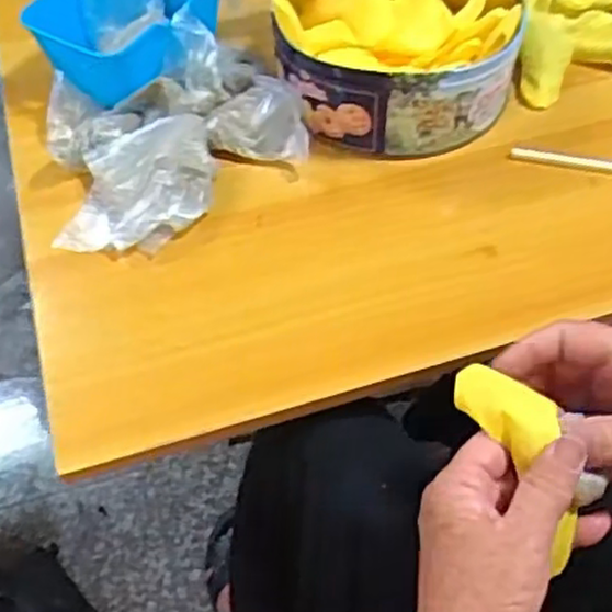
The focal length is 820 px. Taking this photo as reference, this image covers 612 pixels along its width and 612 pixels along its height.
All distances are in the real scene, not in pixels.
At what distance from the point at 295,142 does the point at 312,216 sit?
0.06 metres

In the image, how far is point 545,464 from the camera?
37.2 cm

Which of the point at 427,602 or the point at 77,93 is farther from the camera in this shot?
the point at 77,93

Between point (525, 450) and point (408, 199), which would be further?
point (408, 199)

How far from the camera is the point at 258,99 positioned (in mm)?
614

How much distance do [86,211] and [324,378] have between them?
0.723 ft

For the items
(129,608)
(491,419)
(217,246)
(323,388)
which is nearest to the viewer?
(491,419)

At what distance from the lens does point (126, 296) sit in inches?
21.68

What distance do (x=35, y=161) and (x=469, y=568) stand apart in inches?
18.10

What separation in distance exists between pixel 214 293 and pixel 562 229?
247 millimetres

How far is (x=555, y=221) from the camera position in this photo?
0.58 meters

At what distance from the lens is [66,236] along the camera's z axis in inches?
22.90

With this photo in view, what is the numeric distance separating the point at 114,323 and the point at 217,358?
0.08m

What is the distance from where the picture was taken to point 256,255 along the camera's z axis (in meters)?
0.56

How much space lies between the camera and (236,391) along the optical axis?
19.63 inches

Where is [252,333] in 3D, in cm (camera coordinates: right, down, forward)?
(-3.4, 1.8, 52.6)

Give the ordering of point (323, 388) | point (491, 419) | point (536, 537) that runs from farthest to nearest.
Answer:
point (323, 388)
point (491, 419)
point (536, 537)

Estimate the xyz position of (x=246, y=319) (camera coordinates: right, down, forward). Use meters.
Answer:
(-0.039, 0.009, 0.532)

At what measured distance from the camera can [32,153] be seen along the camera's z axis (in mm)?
636

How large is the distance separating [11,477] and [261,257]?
0.63 meters

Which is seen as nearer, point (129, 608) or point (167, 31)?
point (167, 31)

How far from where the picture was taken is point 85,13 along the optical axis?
0.67 metres

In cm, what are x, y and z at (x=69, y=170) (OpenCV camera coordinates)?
(-17.6, -10.1, 61.1)
